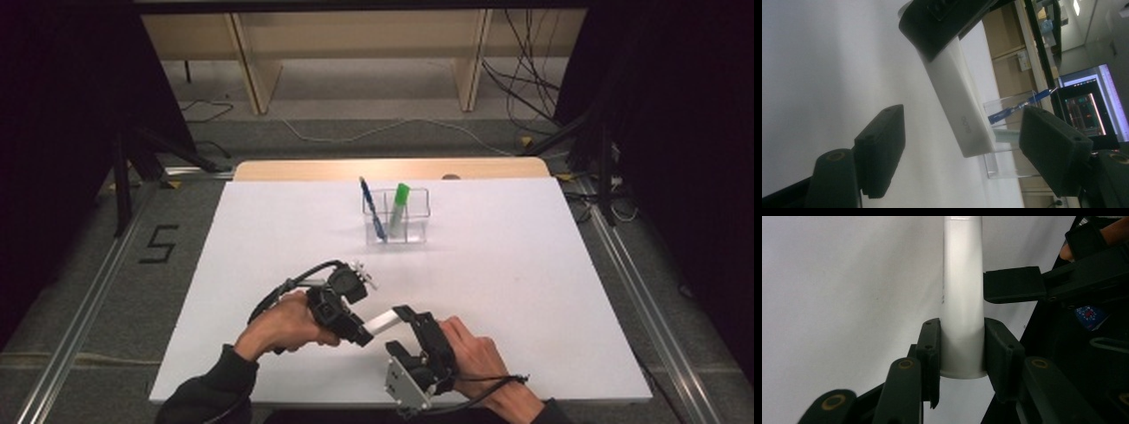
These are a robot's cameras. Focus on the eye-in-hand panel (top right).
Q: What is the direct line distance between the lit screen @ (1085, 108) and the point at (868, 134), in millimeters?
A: 1961 mm
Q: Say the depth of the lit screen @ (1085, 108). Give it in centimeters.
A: 159.7 cm
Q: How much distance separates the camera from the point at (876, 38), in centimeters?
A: 17.6 cm
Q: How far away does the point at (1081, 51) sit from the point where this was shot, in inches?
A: 148.9 in
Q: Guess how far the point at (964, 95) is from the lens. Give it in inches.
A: 3.9 in
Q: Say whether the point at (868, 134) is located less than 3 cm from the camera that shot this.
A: no
